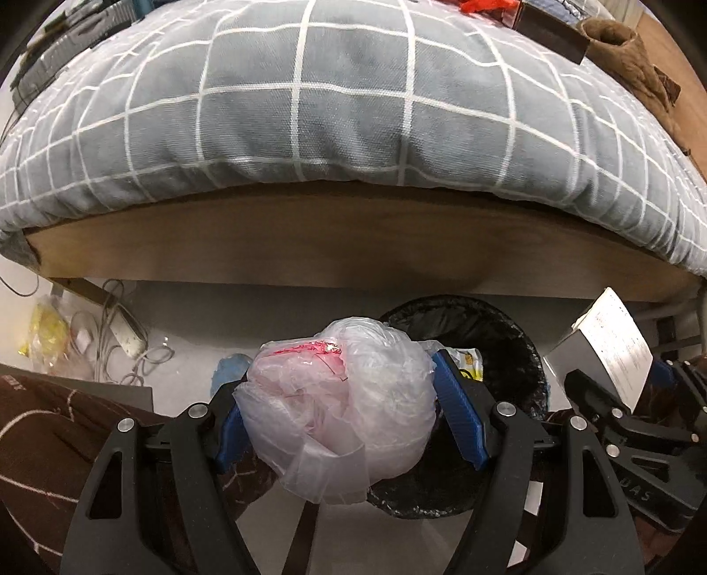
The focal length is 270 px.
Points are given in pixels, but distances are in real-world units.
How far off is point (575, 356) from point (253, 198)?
8.81 inches

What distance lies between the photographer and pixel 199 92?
0.087 metres

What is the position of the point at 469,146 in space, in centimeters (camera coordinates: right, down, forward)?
(5.2, -6.4, 9.9)

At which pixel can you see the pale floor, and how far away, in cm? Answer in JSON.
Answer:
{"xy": [265, 319], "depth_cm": 56.1}

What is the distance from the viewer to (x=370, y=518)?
1.409 feet

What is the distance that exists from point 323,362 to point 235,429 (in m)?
0.037

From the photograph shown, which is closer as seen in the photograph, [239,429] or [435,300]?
[239,429]

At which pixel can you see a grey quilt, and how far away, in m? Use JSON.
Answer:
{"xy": [354, 89], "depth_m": 0.091}

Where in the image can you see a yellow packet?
(44, 327)

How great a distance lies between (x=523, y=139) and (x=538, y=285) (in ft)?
0.846

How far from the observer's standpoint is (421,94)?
90 millimetres

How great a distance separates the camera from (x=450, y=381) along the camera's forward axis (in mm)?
88

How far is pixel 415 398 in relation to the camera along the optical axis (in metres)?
0.084

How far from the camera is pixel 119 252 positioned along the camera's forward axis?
23.0cm

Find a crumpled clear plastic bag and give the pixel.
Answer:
(340, 398)

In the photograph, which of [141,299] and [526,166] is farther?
[141,299]

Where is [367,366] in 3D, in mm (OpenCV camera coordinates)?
(5, 23, 83)

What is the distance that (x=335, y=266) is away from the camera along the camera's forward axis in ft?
0.859

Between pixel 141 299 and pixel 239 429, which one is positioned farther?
pixel 141 299

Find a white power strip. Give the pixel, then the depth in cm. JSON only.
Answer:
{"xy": [128, 336], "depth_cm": 49.7}

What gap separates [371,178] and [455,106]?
0.175 ft

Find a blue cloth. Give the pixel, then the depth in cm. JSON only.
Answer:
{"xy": [230, 369], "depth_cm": 48.3}

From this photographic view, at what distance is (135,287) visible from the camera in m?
0.570
